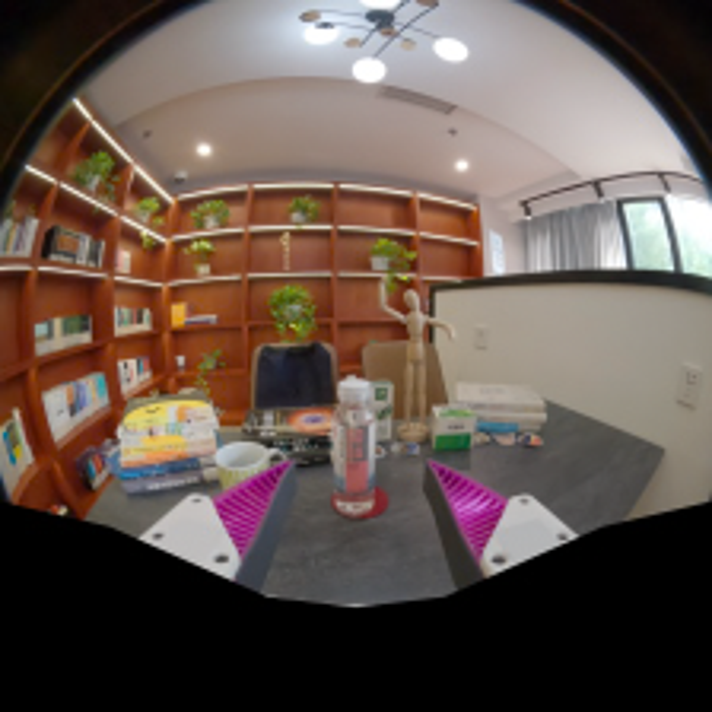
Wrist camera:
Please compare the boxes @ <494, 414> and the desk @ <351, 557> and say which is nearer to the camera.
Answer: The desk, by the look of it.
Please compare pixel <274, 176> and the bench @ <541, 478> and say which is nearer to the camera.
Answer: The bench @ <541, 478>, by the look of it.
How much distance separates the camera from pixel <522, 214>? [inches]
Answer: Estimated at 93.3 inches.
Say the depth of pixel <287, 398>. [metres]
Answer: Approximately 1.085 metres.
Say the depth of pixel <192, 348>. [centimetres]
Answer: Roughly 233.5 centimetres.
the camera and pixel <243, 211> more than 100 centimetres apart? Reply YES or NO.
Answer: YES
